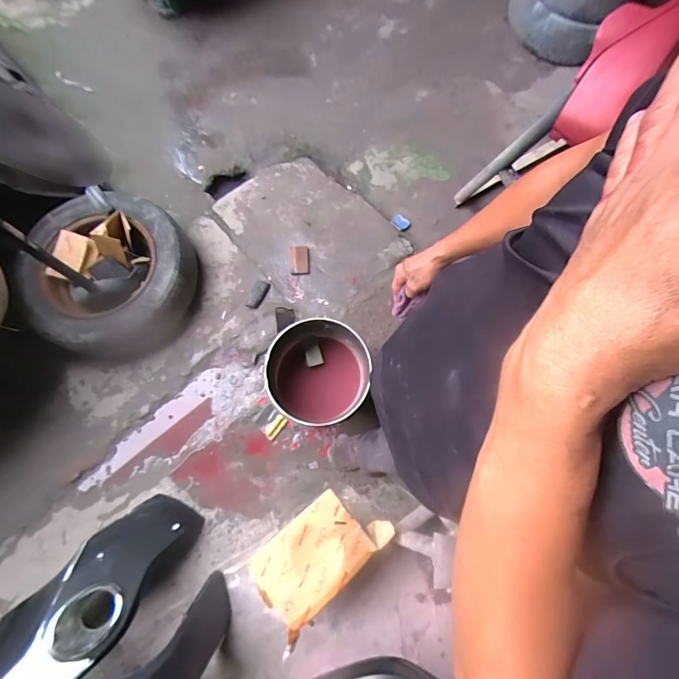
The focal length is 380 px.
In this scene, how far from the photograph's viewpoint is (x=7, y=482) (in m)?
1.272

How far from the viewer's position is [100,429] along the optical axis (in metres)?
1.317

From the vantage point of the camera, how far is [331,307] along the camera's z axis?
1454 millimetres

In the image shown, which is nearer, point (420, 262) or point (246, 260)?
point (420, 262)

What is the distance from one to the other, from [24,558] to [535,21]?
9.046 ft

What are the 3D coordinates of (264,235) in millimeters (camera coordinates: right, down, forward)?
(-298, -413, 1495)

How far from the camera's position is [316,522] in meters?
1.069

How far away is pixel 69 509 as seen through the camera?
4.129 feet

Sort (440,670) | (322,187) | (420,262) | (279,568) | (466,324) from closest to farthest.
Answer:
(466,324) → (420,262) → (279,568) → (440,670) → (322,187)

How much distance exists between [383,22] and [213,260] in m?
1.314

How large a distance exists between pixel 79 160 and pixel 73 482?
3.972 feet

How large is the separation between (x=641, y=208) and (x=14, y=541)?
175.3 centimetres

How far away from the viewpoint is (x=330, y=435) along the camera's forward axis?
4.368ft

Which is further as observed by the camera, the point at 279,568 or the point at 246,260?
the point at 246,260

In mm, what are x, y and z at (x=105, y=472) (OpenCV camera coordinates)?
(-799, 455, 1288)

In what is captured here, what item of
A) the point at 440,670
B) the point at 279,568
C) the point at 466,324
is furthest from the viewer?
the point at 440,670

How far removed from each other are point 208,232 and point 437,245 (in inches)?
45.07

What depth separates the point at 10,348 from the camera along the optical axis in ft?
4.432

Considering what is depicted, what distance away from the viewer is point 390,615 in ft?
4.038

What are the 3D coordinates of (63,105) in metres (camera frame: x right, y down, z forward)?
(-1.248, -1.060, 1.700)

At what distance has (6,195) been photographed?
1.248m

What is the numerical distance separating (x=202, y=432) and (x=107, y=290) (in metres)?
0.570

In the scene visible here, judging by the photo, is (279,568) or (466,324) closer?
(466,324)
